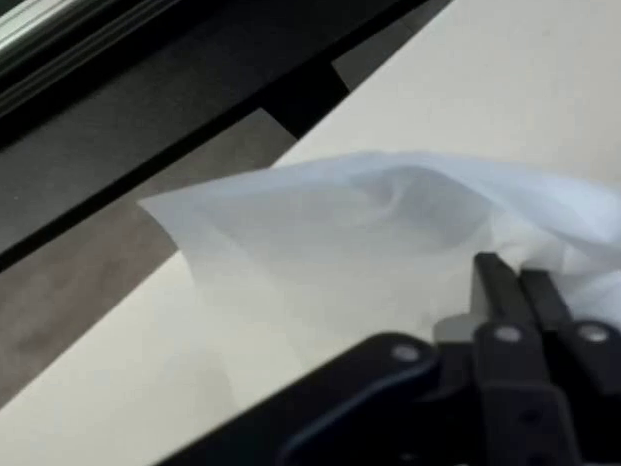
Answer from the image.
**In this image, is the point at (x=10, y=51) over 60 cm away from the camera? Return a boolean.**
False

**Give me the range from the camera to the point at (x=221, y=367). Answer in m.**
Around 0.200 m.

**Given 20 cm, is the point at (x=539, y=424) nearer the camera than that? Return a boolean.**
True

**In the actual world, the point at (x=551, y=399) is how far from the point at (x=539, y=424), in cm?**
Around 0.7 cm.

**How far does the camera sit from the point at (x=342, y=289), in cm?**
Around 18.1 cm.

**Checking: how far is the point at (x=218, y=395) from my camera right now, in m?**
Around 0.200 m.

